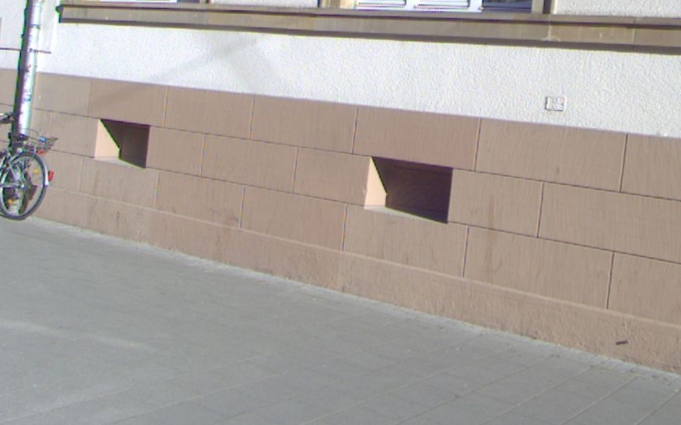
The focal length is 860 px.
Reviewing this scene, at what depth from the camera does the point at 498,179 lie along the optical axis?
651 centimetres

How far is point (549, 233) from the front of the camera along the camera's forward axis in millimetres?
6274

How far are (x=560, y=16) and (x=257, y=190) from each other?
325 cm

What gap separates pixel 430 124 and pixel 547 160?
3.51 feet

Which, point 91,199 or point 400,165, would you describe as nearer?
point 400,165

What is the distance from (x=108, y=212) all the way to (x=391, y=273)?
11.8 feet

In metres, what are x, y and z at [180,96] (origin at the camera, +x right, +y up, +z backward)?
(-1.57, 1.11, -8.65)

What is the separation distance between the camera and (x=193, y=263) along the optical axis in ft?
27.0

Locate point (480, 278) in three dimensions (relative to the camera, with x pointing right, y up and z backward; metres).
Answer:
(1.10, -0.49, -6.62)

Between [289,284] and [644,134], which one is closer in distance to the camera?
[644,134]

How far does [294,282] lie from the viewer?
7.72 m

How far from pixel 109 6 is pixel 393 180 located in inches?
152

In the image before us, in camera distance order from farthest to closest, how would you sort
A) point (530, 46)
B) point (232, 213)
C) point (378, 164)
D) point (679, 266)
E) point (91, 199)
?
point (91, 199) → point (232, 213) → point (378, 164) → point (530, 46) → point (679, 266)

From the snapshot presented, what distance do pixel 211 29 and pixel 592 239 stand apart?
4.34 metres

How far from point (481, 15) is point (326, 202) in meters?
2.06

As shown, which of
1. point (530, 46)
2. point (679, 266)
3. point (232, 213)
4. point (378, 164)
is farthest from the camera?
point (232, 213)

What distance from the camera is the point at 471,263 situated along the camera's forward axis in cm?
667

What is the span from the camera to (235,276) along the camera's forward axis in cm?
770

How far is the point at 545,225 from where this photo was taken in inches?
248

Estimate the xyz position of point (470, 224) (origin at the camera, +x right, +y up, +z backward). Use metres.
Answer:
(1.03, -0.09, -6.66)

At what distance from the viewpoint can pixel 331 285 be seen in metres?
7.48

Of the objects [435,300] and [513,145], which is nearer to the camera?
[513,145]

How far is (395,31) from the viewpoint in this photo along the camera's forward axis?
277 inches
